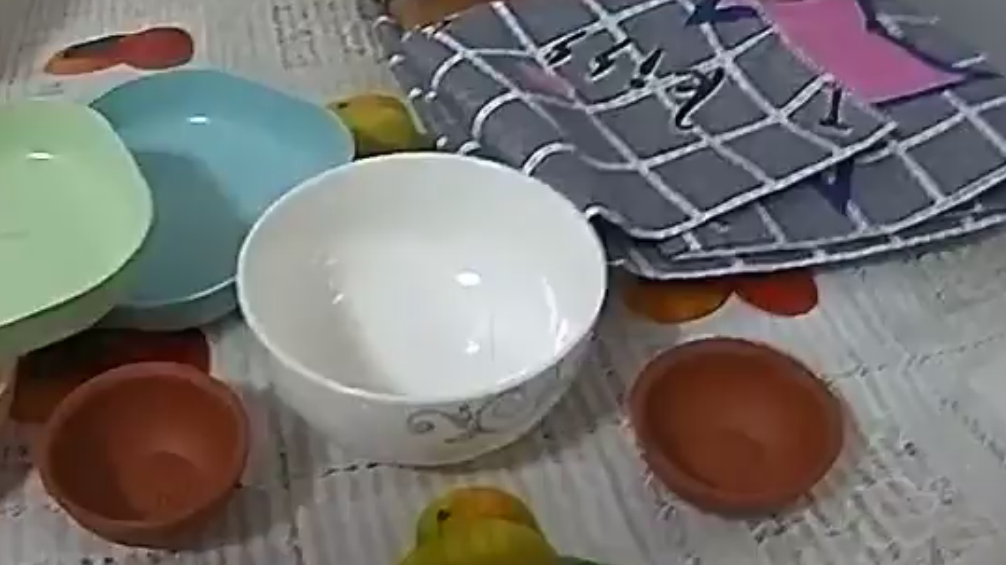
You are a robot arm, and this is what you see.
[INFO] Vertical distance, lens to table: 30.8 cm
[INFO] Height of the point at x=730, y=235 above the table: 1.8 cm
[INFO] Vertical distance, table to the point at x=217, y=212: 0.0 cm
